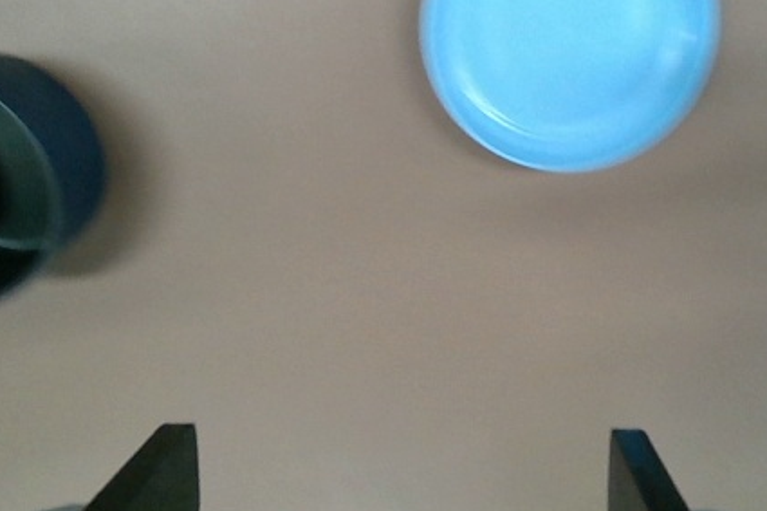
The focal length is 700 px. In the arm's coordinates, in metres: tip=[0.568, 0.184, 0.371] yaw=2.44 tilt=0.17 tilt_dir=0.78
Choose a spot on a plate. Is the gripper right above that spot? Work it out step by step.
Plate: pixel (569, 20)
Spot straight below the gripper: (443, 125)
Gap right in the picture ≈ 0.090 m
Gap up in the picture ≈ 0.076 m
Picture right, in the arm's axes = (cos(yaw), sin(yaw)) = (cos(2.44), sin(2.44)) = (-0.764, 0.645)
Picture up, in the arm's axes = (-sin(yaw), cos(yaw)) = (-0.645, -0.764)
Move = gap right * picture right + gap up * picture up = 0.090 * (-0.764, 0.645) + 0.076 * (-0.645, -0.764) = (-0.118, 0.000) m
Goal = tip + move = (0.568, 0.184) + (-0.118, 0.000) = (0.450, 0.184) m
Distance to move = sqrt((-0.118)^2 + 0.000^2) = 0.118 m
Lined up (within 0.02 m)? 0.118 >= 0.02, so no
